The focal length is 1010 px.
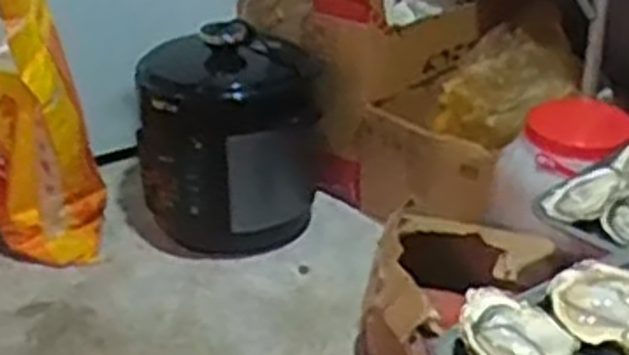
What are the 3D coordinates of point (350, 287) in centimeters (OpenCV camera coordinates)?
(5.4, 16.4, 150.7)

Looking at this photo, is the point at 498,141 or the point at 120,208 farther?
the point at 120,208

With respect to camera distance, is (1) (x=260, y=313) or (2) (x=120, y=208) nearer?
(1) (x=260, y=313)

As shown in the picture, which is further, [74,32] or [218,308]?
[74,32]

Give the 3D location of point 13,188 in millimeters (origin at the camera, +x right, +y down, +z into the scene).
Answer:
(-450, 17, 1548)

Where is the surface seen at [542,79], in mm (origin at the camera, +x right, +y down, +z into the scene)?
(354, -152, 1559)

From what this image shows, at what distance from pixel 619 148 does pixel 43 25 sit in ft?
2.671

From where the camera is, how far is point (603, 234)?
1113mm

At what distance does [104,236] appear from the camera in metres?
1.645

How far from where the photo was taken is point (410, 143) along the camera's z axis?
1546 millimetres

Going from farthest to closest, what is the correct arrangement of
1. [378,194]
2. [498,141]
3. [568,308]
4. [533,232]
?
[378,194]
[498,141]
[533,232]
[568,308]

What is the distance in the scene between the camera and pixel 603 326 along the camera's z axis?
60.0cm

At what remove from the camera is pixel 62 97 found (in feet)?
4.921

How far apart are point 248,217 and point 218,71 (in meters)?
0.228

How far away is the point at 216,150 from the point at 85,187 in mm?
224

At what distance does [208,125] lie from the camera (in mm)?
1532

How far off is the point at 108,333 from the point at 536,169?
63.3 centimetres

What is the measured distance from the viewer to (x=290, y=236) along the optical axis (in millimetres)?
1677

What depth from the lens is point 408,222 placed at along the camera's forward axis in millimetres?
1320

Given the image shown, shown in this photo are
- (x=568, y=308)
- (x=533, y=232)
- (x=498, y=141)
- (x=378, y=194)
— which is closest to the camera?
(x=568, y=308)

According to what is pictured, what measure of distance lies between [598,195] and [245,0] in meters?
0.835

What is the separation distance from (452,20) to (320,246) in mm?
444

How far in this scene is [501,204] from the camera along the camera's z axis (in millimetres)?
1425
